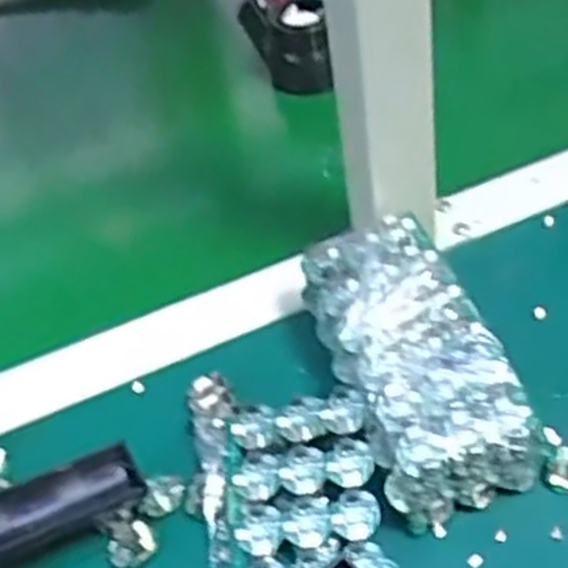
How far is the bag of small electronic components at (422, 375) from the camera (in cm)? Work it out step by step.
Opposite edges: (364, 229), (482, 509)
Physical span: about 16.6 cm
Span in pixels = sqrt((482 - 364)^2 + (509 - 229)^2) = 304 px
Focal length: about 910 px
Depth = focal length * physical span / span in pixels = 910 * 16.6 / 304 = 49.7 cm
